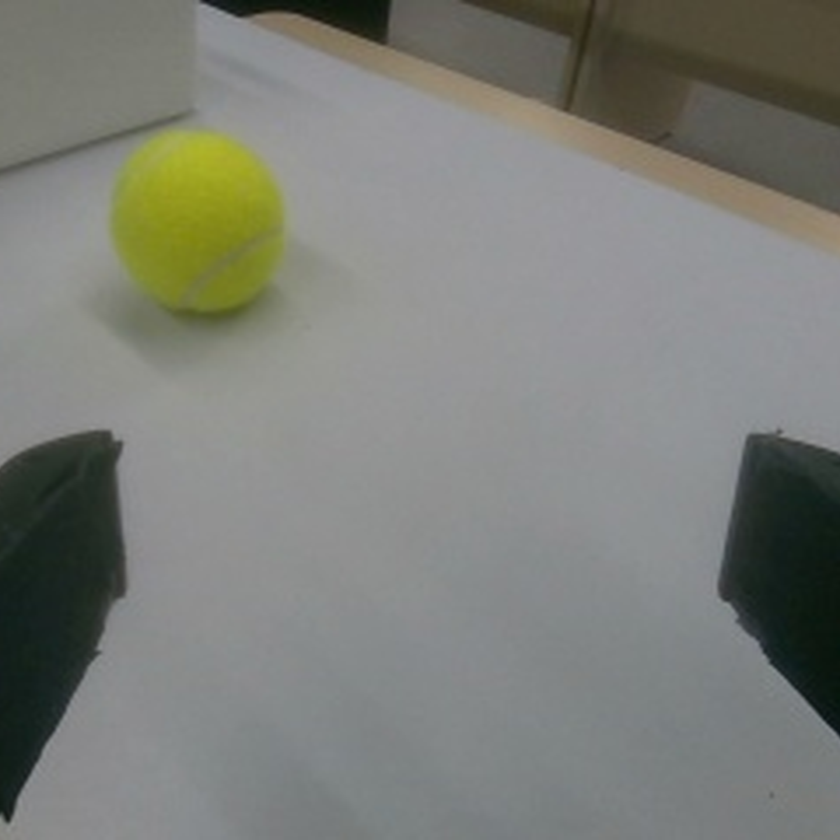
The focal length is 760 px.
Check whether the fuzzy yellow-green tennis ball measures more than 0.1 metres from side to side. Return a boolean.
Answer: False
